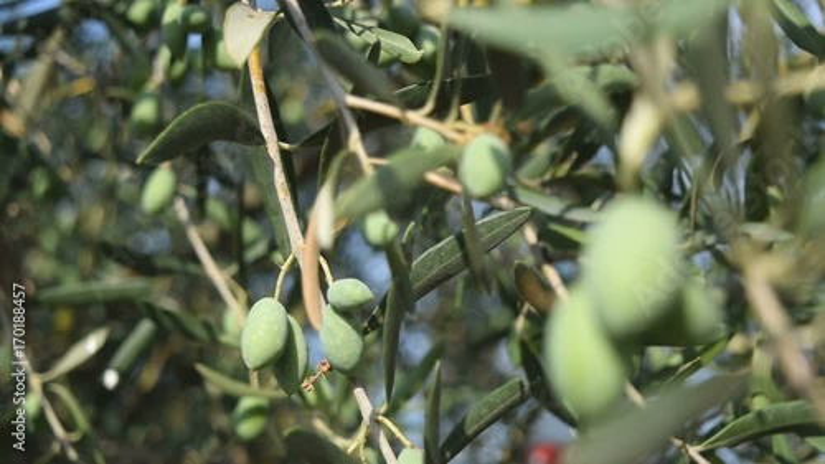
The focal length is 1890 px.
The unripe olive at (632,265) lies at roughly 11.9in from the camera.
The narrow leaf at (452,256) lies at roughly 18.6in from the camera.
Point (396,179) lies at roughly 14.0in from the camera.
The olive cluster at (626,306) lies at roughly 12.0in from the camera.
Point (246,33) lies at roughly 18.0in from the camera.
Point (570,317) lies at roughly 12.5in from the camera.
